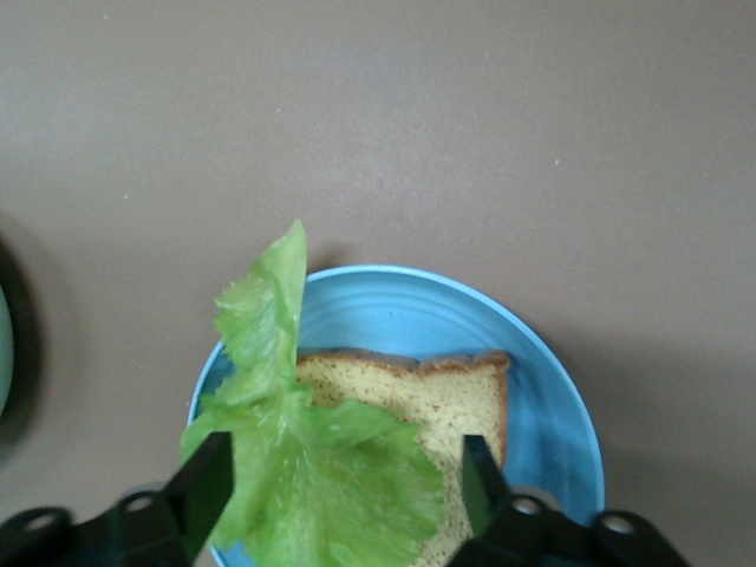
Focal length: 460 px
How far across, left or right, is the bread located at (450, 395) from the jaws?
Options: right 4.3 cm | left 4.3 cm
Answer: right 4.3 cm
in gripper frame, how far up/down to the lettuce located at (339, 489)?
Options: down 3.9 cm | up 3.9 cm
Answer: down 3.9 cm
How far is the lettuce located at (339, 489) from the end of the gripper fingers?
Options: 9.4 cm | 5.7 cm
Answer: 5.7 cm
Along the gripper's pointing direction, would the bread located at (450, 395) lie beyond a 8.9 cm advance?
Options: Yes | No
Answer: No
